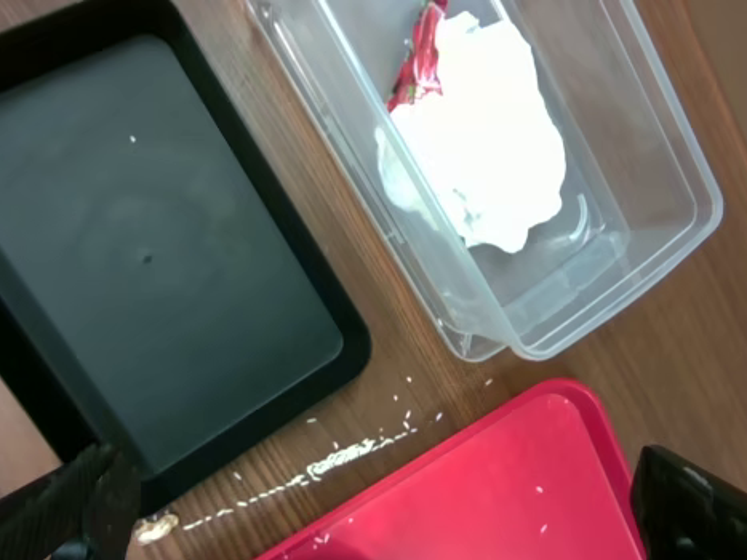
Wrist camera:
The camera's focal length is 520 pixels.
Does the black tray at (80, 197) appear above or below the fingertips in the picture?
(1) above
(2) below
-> (1)
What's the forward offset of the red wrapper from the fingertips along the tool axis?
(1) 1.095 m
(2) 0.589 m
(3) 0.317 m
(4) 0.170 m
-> (3)
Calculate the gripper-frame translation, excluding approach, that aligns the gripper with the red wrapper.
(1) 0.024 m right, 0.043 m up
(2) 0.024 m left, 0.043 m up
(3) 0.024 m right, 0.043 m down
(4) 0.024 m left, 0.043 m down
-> (1)
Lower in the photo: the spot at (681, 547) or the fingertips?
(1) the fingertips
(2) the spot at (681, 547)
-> (2)
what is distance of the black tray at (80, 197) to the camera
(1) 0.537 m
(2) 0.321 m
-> (2)
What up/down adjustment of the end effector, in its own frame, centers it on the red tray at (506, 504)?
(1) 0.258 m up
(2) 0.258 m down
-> (2)
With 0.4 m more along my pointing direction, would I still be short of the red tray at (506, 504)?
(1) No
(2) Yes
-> (1)
